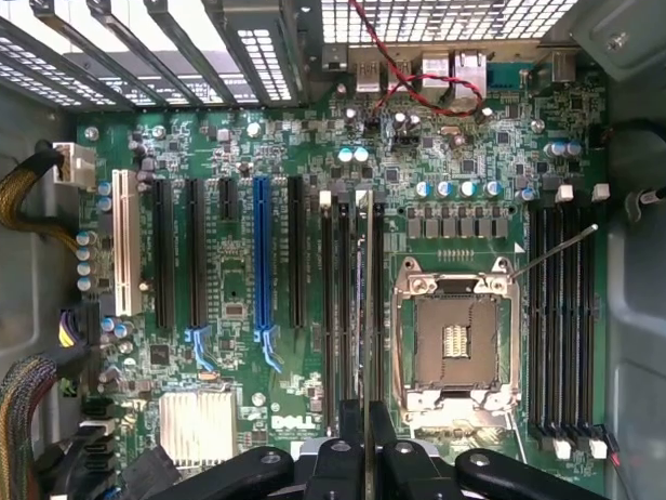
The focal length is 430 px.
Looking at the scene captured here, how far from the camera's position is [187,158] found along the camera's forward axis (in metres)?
0.260

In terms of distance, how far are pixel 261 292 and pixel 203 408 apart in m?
0.079

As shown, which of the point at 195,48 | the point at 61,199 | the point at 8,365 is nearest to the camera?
the point at 195,48

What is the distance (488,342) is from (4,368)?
266 millimetres

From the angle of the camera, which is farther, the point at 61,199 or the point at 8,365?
the point at 61,199

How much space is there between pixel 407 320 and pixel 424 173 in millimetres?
90

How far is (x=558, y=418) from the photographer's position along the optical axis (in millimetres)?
258

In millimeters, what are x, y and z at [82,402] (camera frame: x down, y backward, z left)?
(95, -260, 156)

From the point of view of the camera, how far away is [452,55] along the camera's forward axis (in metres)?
0.230

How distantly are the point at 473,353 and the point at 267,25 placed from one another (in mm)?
209

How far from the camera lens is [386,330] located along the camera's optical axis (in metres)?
0.260

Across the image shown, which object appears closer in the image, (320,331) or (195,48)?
(195,48)

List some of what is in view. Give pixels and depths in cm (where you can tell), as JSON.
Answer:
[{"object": "ram", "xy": [365, 302]}, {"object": "CPU socket", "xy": [453, 346], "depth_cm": 26.0}]

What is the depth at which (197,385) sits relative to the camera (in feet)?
0.866

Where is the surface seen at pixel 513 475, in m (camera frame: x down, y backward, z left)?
(0.046, -0.087, -0.037)

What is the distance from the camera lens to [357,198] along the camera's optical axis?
0.791ft

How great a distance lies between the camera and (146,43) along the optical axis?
0.177 m

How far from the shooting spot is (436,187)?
258 millimetres
